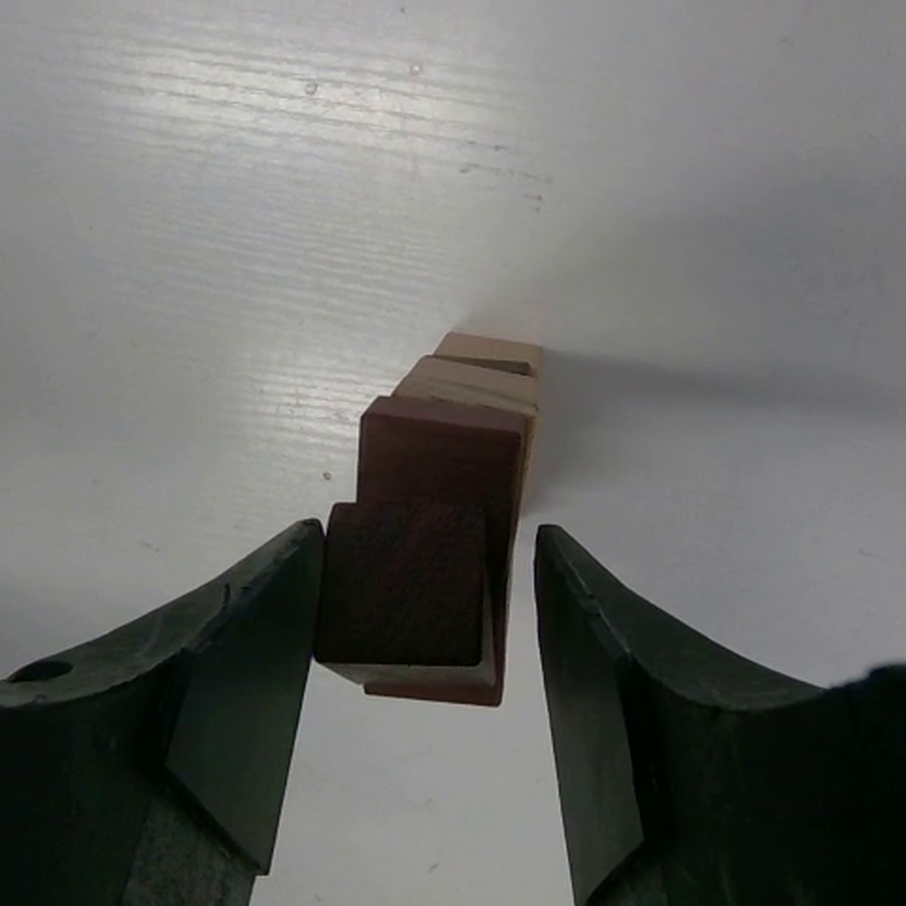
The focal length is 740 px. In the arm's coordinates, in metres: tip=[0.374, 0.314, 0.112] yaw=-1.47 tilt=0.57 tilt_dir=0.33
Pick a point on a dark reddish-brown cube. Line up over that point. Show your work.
Dark reddish-brown cube: pixel (404, 586)
Spot straight below the gripper: (426, 541)
Offset right in the picture ~ -0.001 m
Offset up in the picture ~ 0.000 m
Picture right, in the arm's axes = (cos(yaw), sin(yaw)) = (cos(-1.47), sin(-1.47)) = (0.101, -0.995)
Picture up, in the arm's axes = (-sin(yaw), cos(yaw)) = (0.995, 0.101)
Move = offset right * picture right + offset up * picture up = -0.001 * (0.101, -0.995) + 0.000 * (0.995, 0.101) = (0.000, 0.001) m
Goal = tip + move = (0.374, 0.314) + (0.000, 0.001) = (0.374, 0.315) m
Distance to move = sqrt(0.000**2 + 0.001**2) = 0.001 m
Lined up to begin with (within 0.02 m)? 0.001 < 0.02, so yes
